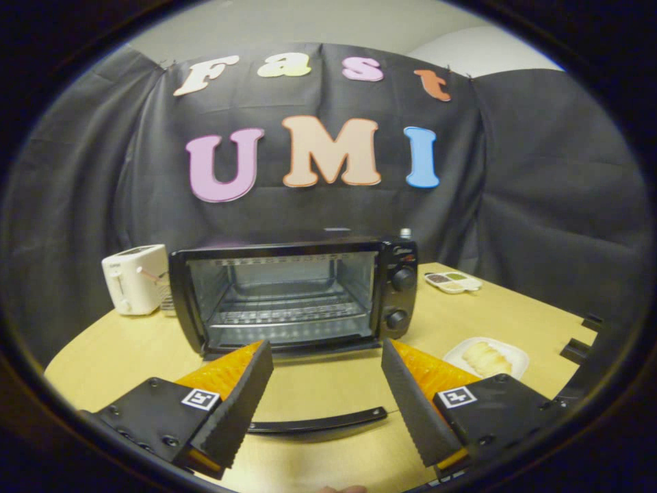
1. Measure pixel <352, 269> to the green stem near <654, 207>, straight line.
not in view
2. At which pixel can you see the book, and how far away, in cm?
not in frame
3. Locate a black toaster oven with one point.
<299, 294>
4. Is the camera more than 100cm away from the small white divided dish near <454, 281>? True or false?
false
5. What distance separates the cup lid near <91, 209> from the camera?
not visible
